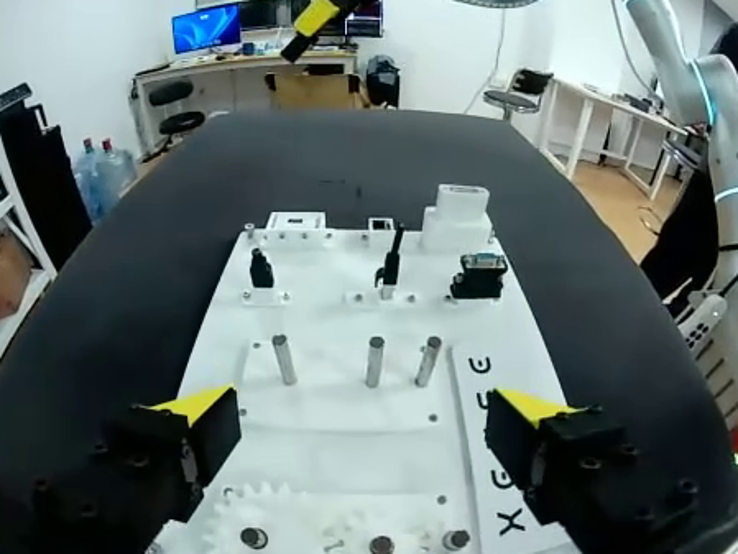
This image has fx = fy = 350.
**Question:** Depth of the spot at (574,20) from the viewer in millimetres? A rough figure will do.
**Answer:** Roughly 1545 mm

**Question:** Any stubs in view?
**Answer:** Yes

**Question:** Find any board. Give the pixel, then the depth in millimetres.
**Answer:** (362,446), 175 mm

